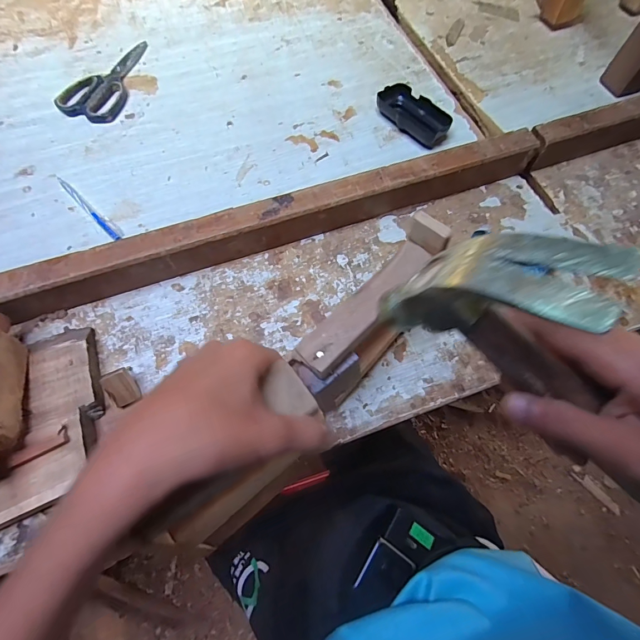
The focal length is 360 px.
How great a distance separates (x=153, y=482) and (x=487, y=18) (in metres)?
0.851

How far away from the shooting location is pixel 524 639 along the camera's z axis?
0.819 ft

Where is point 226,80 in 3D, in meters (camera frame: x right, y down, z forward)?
(-0.147, -0.375, 0.564)

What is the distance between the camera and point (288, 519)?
50.2 centimetres

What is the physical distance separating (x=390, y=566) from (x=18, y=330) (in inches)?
17.58

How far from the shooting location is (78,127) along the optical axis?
0.509 metres

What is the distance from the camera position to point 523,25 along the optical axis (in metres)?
0.627

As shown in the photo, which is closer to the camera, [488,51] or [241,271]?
[241,271]

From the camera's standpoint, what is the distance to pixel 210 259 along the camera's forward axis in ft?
1.319

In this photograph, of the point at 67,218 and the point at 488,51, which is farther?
the point at 488,51

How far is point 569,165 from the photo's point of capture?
1.596 feet

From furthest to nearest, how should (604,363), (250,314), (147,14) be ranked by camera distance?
(147,14) → (250,314) → (604,363)

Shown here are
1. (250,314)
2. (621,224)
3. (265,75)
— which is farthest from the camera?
(265,75)

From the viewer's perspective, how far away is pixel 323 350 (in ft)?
0.899

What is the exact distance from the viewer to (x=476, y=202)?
46.0 centimetres

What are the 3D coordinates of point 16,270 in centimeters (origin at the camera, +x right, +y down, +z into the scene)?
(-30.5, -5.0, 36.3)

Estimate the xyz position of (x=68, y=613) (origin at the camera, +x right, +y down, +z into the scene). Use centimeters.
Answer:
(-10.4, 12.1, 14.9)

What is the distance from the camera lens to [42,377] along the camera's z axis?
34.3 cm

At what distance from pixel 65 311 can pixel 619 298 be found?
2.010 ft

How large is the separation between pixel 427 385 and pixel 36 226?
497 mm

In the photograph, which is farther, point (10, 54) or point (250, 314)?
point (10, 54)

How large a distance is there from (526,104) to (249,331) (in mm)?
535

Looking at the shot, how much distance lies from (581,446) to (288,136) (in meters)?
0.500
